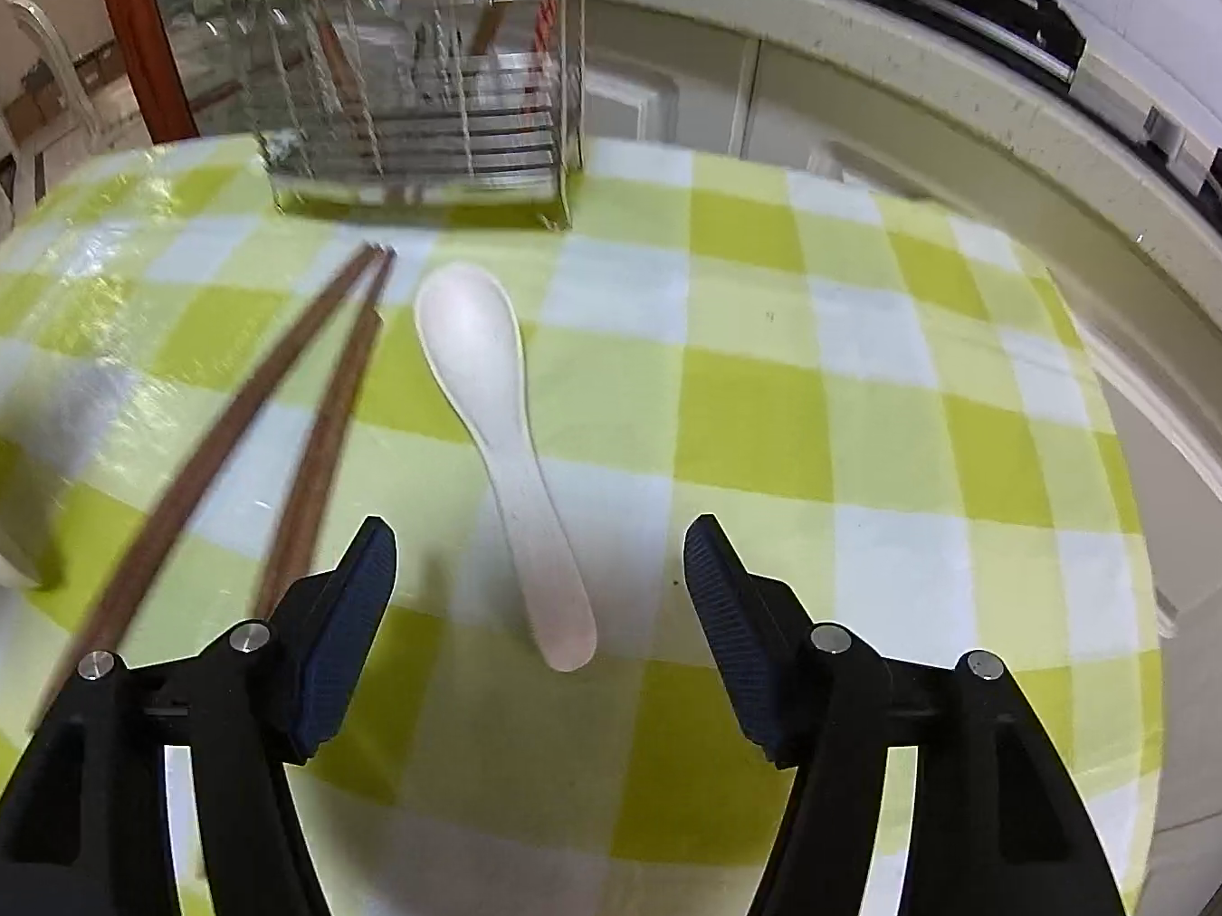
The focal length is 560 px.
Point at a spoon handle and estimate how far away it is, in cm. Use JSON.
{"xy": [562, 624], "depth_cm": 14.4}
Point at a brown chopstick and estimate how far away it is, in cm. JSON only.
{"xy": [291, 554], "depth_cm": 15.5}
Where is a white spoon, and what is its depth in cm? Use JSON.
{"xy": [467, 326], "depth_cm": 20.7}
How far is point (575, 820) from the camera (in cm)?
11.0
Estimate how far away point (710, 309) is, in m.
0.217
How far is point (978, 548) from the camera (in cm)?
14.6
